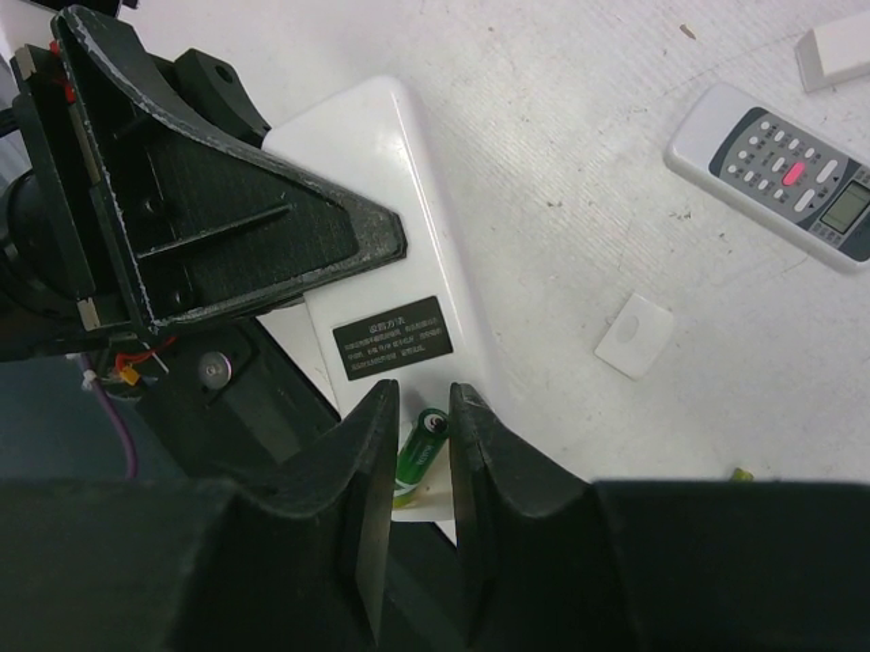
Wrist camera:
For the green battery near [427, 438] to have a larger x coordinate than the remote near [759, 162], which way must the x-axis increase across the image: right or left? Left
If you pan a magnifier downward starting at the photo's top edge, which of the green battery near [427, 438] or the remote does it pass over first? The remote
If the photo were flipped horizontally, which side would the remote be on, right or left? Left
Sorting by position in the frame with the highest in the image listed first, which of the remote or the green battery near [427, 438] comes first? The remote
